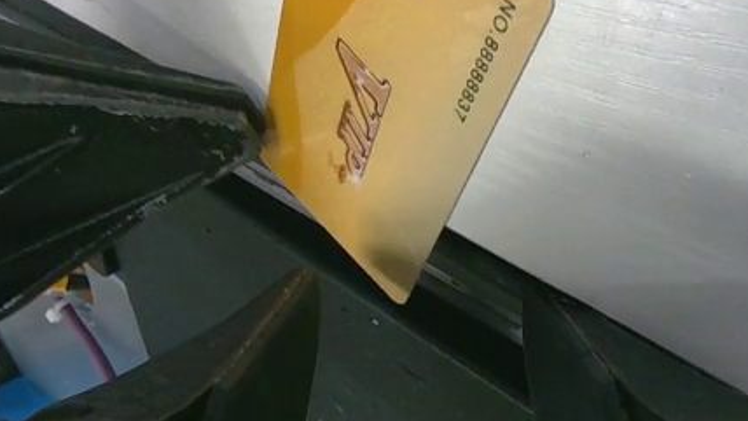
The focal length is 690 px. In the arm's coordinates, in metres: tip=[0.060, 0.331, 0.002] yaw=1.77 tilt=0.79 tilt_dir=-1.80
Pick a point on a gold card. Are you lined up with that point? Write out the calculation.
Gold card: at (413, 23)
Spot straight below the gripper: (421, 283)
Offset right in the image ≈ -0.001 m
Offset up in the image ≈ 0.057 m
Image right, in the arm's axes = (cos(yaw), sin(yaw)) = (cos(1.77), sin(1.77)) = (-0.198, 0.980)
Image up, in the arm's axes = (-sin(yaw), cos(yaw)) = (-0.980, -0.198)
Move = offset right · image right + offset up · image up = -0.001 · (-0.198, 0.980) + 0.057 · (-0.980, -0.198) = (-0.056, -0.012) m
Target = tip + move = (0.060, 0.331) + (-0.056, -0.012) = (0.004, 0.319) m
Distance to move = √((-0.056)² + (-0.012)²) = 0.057 m
Lined up (within 0.02 m)? 0.057 ≥ 0.02, so no
